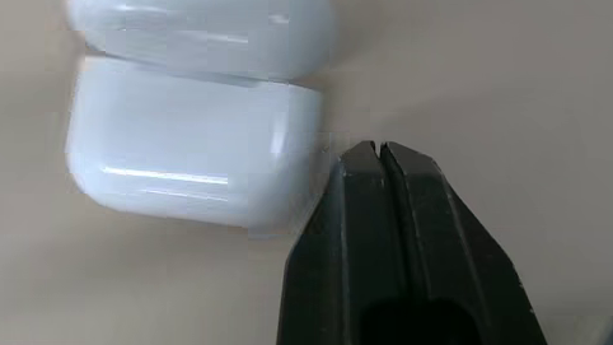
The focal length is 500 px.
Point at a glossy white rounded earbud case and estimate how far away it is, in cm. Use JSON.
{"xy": [190, 129], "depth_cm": 8.6}
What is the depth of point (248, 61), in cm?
8.6
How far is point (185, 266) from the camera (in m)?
0.098
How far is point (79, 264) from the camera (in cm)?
10.0
